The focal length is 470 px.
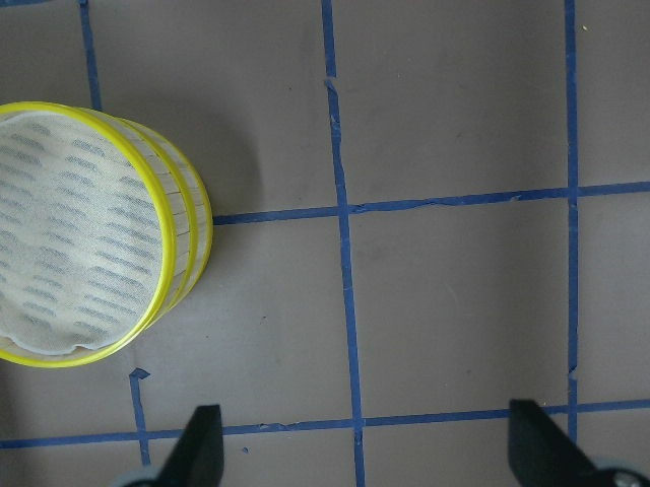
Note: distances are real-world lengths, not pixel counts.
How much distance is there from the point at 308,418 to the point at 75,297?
10.71 inches

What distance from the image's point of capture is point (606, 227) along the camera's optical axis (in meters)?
0.487

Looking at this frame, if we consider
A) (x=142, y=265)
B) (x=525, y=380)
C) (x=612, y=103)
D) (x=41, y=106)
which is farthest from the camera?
(x=525, y=380)

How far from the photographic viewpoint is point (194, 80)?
47.6 centimetres

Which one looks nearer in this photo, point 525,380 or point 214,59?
point 214,59

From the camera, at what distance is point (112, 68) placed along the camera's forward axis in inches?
18.76

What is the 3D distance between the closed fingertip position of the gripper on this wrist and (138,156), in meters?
0.292

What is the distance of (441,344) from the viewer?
1.674 feet

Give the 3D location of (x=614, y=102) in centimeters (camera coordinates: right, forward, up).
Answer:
(28.7, 46.9, 14.0)

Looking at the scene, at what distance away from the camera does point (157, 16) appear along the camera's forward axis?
468mm

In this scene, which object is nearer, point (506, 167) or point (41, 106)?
point (41, 106)

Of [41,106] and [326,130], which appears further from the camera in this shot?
[326,130]

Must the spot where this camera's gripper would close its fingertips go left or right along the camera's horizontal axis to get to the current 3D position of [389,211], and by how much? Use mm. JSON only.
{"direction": "right", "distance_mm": 53}

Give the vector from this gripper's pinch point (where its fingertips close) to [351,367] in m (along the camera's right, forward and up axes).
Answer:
(0.015, 0.357, -0.078)

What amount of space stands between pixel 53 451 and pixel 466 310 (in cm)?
49.5

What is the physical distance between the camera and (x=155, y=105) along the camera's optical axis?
480 millimetres

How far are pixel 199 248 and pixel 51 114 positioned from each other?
0.550 ft

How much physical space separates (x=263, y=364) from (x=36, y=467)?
0.298 metres

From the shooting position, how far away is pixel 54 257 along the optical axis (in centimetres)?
41.8

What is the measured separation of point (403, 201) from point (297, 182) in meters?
0.112

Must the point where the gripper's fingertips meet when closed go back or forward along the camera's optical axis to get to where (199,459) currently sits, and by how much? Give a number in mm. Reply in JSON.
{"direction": "back", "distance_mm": 40}

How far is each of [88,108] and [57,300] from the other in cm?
20.0

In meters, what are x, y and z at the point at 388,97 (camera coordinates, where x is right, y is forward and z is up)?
(0.061, 0.474, 0.146)

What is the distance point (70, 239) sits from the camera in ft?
1.365

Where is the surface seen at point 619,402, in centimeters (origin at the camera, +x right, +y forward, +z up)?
(31.9, 51.4, -17.4)

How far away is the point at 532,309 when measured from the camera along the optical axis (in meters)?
0.502

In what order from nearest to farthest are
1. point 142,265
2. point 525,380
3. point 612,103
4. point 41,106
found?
point 41,106, point 142,265, point 612,103, point 525,380
